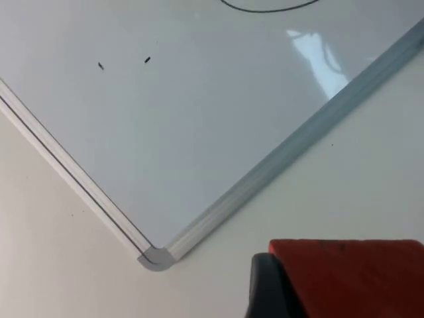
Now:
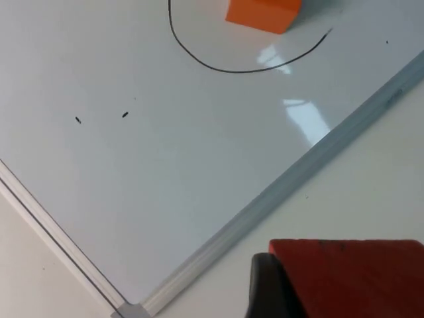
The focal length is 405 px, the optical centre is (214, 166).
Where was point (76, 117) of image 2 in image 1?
[98, 63]
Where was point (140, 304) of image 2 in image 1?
[165, 248]
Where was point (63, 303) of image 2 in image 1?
[93, 248]
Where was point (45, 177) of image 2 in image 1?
[70, 126]
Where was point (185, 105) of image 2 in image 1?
[206, 50]
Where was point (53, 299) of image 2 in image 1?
[83, 243]
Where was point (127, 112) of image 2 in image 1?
[149, 57]
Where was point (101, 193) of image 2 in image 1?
[125, 142]
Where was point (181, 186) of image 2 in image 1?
[204, 134]
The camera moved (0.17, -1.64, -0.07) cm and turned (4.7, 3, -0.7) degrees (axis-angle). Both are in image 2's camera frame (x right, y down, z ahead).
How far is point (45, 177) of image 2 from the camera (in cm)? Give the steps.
Same point in image 1: (70, 126)
Lens distortion: small
Corrected for the turn = (70, 126) rotated by (-4.7, -3, 0.7) degrees = (47, 157)
Parallax in y = 157 - 177 = -20 px
Pixels from centre = 157 - 166 = -9 px
Depth = (focal length * move down - pixels from centre * move ahead) / parallax = (405 * (-1.64) - (-9) * (-0.07)) / (-20) = (-664.2 - 0.63) / (-20) = -664.83 / (-20) = 33.2 cm
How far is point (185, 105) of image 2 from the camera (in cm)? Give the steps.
Same point in image 1: (206, 50)
Lens distortion: small
Corrected for the turn = (206, 50) rotated by (-4.7, -3, 0.7) degrees = (186, 85)
Parallax in y = 85 - 105 = -20 px
Pixels from centre = 85 - 166 = -81 px
Depth = (focal length * move down - pixels from centre * move ahead) / parallax = (405 * (-1.64) - (-81) * (-0.07)) / (-20) = (-664.2 - 5.67) / (-20) = -669.87 / (-20) = 33.5 cm
